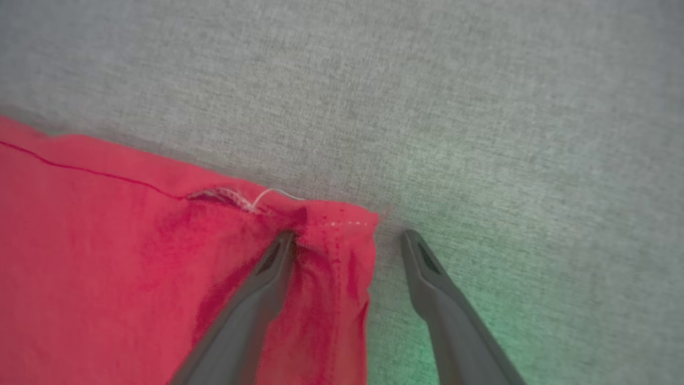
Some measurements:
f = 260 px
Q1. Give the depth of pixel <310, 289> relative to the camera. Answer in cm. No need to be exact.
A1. 9 centimetres.

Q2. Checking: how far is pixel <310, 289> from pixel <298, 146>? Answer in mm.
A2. 51 millimetres.

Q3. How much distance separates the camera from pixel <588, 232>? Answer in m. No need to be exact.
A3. 0.09 metres.

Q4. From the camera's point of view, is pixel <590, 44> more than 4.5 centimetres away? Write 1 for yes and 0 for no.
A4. 1

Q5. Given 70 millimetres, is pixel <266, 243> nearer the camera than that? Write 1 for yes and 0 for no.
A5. 0

